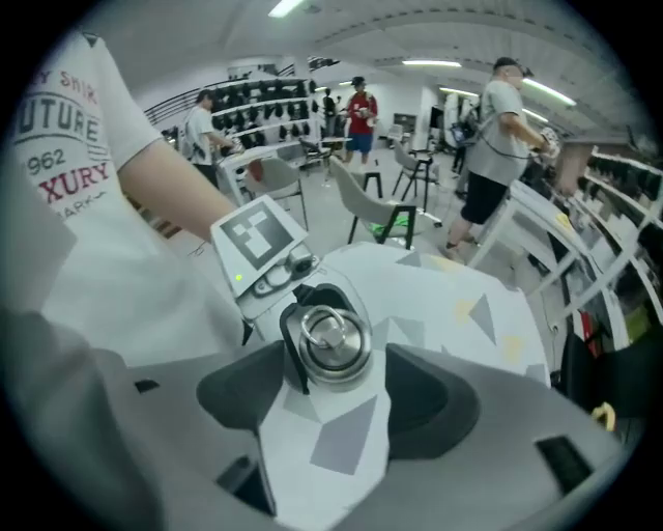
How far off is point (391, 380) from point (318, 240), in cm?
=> 148.0 cm
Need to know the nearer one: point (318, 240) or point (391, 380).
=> point (391, 380)
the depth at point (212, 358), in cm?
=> 4.8 cm
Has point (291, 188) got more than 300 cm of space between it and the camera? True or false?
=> false
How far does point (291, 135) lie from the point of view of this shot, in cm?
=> 230.9 cm
